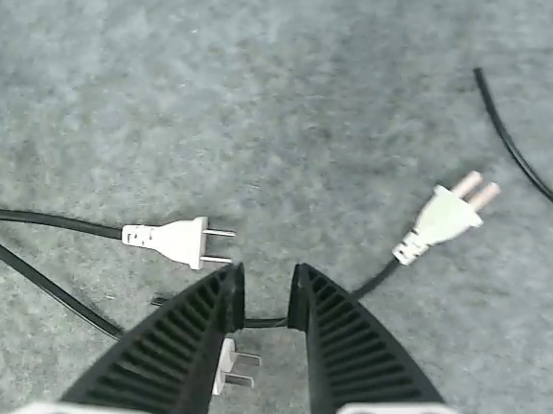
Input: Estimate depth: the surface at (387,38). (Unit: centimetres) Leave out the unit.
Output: 20.4
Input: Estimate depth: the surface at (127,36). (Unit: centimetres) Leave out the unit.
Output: 20.4
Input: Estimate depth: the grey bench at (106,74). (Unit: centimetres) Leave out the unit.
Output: 20.5
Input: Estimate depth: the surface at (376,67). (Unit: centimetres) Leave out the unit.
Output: 20.5
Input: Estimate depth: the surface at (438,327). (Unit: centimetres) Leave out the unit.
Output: 21.4
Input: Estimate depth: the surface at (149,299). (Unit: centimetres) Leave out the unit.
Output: 21.3
